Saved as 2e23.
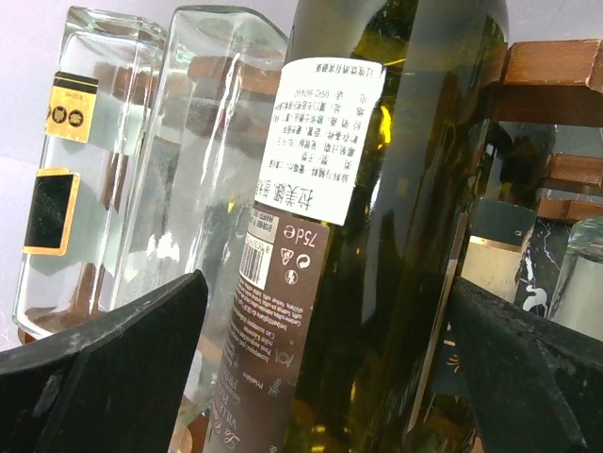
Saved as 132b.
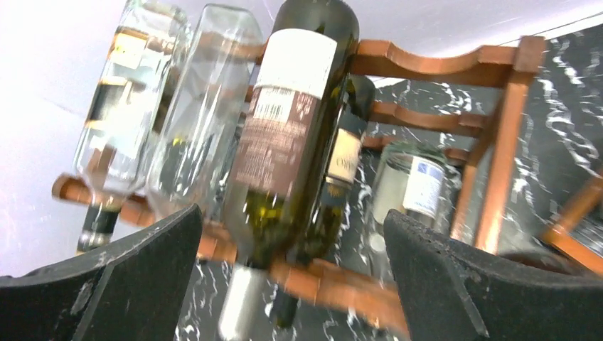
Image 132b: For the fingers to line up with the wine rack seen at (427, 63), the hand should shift 12 cm to the right.
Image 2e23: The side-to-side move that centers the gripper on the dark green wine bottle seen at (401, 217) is 2 cm to the right.
